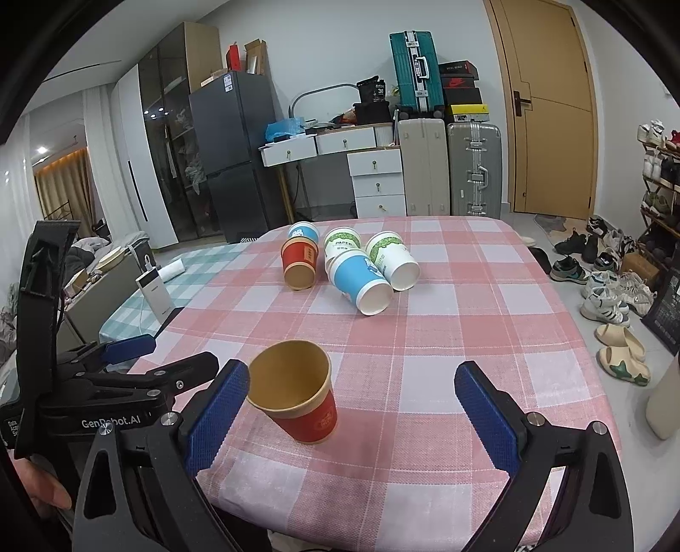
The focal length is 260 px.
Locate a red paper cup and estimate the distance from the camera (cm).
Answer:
(297, 391), 24.3 cm

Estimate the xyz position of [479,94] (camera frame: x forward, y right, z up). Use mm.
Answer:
(1193, 852, 1317)

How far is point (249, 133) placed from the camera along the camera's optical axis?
1.58 m

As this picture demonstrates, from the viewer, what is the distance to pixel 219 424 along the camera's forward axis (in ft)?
0.26

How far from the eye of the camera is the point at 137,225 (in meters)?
2.32

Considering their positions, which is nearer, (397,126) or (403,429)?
(403,429)

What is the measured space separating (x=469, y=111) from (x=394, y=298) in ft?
5.42

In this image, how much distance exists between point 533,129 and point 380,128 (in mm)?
1355

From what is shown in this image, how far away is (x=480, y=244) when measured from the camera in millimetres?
496

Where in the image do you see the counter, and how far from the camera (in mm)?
[446,340], 304 mm

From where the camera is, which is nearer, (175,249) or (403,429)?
(403,429)

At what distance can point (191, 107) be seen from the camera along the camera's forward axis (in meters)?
1.42

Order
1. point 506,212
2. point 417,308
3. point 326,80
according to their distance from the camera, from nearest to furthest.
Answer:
1. point 417,308
2. point 326,80
3. point 506,212

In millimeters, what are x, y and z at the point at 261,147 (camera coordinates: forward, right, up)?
(1636, -667, 1080)

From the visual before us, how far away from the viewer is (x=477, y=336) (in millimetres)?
298

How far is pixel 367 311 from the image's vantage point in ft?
1.18

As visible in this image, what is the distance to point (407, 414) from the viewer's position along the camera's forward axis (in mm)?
232

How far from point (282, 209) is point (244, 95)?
3.469ft

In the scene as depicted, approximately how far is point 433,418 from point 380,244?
0.28 m
